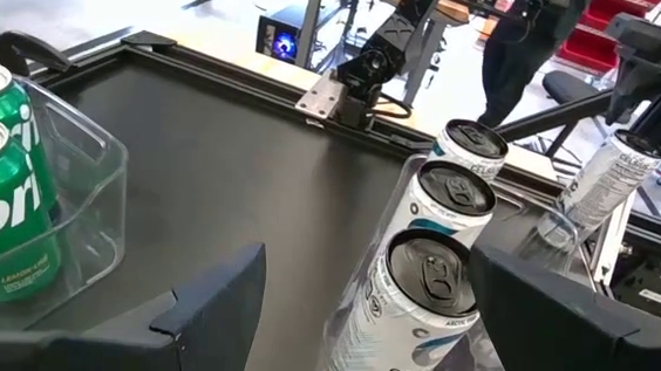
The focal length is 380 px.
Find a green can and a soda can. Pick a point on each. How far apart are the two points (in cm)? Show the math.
Green can: at (2, 219), depth: about 23.2 cm
Soda can: at (448, 203), depth: about 23.5 cm
Difference across the image: about 27.5 cm
Depth difference = 23.5 - 23.2 = 0.3 cm
Straight-line distance = sqrt(difference across the image^2 + depth difference^2) = sqrt(27.5^2 + 0.3^2) = 27.5 cm
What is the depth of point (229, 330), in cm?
7.8
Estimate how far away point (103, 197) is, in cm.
26.5
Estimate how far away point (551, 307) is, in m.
0.071
